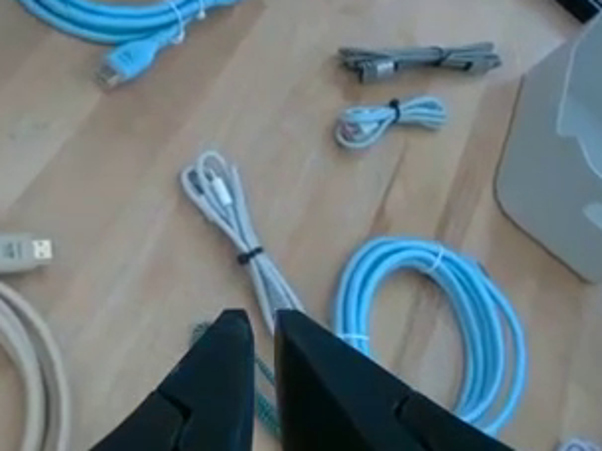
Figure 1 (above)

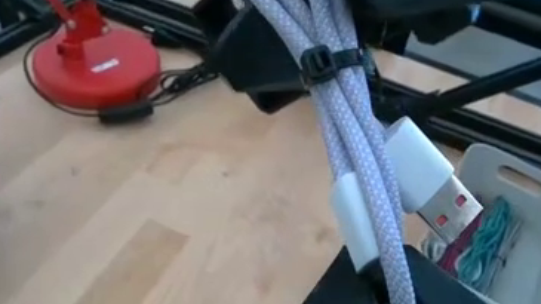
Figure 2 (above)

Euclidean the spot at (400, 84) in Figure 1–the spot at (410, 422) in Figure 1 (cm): 47
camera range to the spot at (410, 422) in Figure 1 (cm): 7
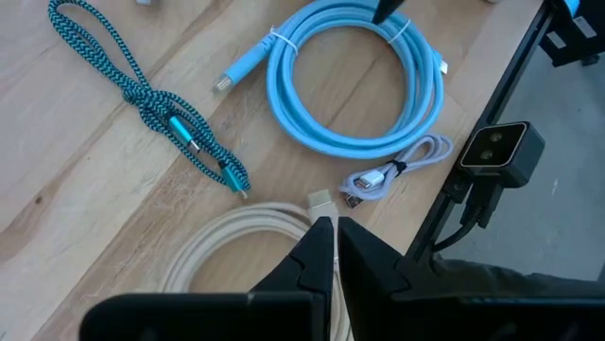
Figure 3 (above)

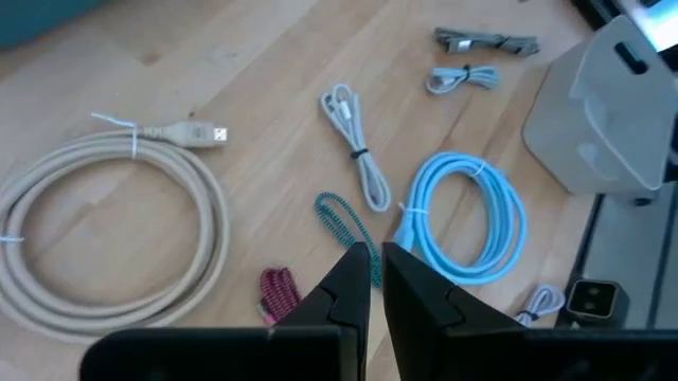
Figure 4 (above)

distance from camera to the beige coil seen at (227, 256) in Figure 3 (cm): 20
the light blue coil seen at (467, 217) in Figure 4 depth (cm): 36
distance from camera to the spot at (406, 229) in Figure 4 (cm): 29
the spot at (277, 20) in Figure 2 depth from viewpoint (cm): 10
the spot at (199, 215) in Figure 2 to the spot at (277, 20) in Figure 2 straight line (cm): 42
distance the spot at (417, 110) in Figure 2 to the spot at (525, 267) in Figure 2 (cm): 24
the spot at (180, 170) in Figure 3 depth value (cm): 20
